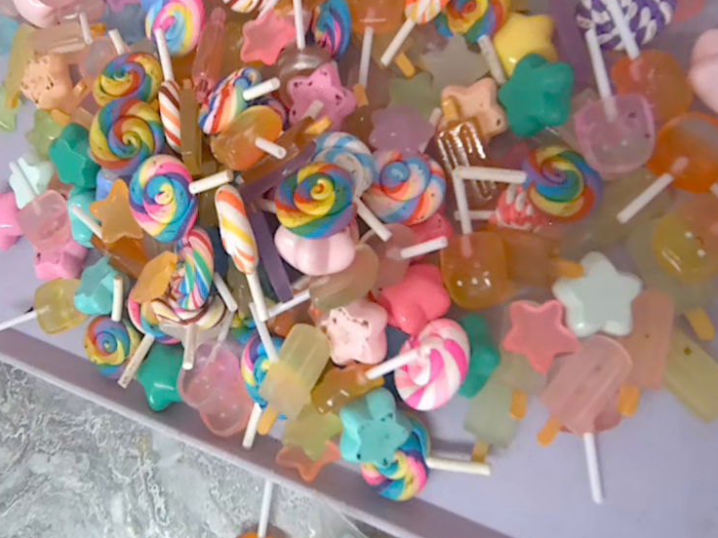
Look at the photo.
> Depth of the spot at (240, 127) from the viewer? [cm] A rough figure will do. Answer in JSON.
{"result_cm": 20}
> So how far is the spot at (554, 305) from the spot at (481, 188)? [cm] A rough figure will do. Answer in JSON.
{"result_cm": 4}
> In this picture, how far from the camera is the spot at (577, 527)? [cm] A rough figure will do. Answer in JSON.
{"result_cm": 22}
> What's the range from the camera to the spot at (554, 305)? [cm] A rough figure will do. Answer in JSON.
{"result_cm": 22}
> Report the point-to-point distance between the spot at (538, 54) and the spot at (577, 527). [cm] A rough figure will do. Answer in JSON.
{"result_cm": 14}
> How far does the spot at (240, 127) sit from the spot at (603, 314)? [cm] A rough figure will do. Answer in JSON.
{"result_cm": 12}
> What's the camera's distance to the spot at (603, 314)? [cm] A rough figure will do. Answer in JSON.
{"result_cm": 21}
